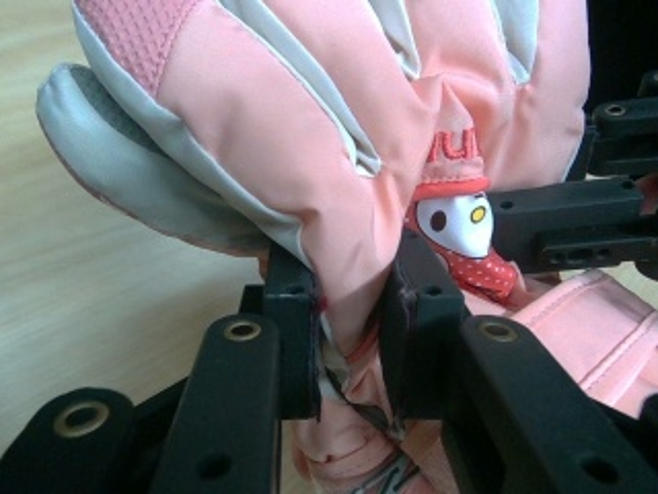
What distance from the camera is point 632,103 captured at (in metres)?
0.134

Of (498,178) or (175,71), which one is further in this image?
(498,178)

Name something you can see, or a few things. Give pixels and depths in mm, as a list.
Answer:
- glove (278, 101): 77 mm

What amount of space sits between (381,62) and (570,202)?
4.7 cm

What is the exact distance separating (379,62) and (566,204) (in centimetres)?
4.6

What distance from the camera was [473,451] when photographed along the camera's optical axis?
0.073 metres

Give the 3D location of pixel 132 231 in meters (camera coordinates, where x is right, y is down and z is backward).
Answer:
(-0.103, -0.008, -0.228)

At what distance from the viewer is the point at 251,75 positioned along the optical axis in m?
0.075

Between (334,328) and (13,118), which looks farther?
(13,118)

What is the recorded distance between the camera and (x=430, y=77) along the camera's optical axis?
0.282ft

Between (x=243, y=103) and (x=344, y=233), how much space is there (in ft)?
0.096

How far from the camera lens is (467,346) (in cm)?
6.9

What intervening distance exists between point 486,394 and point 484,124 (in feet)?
0.174

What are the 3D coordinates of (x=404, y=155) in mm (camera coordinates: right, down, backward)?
(14, -17, -85)

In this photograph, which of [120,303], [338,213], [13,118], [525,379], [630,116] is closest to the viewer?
[525,379]

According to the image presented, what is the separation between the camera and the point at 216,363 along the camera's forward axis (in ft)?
0.206

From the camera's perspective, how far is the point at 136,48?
6.8 cm

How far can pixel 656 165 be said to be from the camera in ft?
0.433
